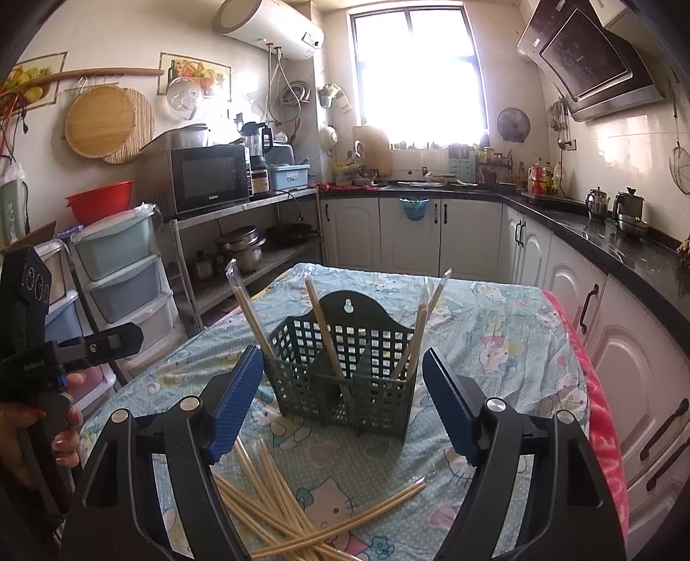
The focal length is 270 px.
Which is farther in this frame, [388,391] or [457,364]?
[457,364]

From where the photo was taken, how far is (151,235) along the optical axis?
0.770 m

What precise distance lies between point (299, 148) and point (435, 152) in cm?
111.2

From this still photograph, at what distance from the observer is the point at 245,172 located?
1.079m

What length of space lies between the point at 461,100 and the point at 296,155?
1.493 metres

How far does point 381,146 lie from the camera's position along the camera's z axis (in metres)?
1.988

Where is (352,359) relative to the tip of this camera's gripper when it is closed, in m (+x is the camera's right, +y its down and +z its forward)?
(0.011, 0.062, 0.207)

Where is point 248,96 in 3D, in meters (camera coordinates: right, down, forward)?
(-0.667, -1.325, 1.441)

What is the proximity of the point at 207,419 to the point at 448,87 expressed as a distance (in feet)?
8.287

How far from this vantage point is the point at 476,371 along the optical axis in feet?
1.186

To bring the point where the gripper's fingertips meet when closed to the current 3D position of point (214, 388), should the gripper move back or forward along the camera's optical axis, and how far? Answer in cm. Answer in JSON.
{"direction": "back", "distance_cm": 4.7}

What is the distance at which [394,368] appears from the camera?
31.7 centimetres

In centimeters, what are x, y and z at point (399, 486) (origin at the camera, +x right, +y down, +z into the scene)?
(5.9, 21.4, 21.5)

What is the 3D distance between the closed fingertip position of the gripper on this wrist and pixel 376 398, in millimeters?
156

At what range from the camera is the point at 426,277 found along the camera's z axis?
2.369 ft

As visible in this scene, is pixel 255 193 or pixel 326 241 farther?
pixel 326 241

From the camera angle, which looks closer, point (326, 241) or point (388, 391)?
point (388, 391)

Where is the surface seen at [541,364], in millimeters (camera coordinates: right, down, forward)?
(329, 132, 333)

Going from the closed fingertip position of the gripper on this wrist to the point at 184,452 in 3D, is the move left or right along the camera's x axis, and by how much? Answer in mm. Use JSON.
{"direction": "left", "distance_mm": 43}

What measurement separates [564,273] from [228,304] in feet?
4.476

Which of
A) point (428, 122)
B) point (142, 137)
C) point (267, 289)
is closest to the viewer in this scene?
point (267, 289)

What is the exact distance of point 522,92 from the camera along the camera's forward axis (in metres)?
1.342

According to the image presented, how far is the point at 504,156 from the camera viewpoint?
1.612m

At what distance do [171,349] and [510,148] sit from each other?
2.503 m

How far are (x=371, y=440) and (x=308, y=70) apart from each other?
7.829ft

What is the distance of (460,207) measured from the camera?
149.9cm

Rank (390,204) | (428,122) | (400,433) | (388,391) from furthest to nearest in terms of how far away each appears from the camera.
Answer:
(428,122)
(390,204)
(400,433)
(388,391)
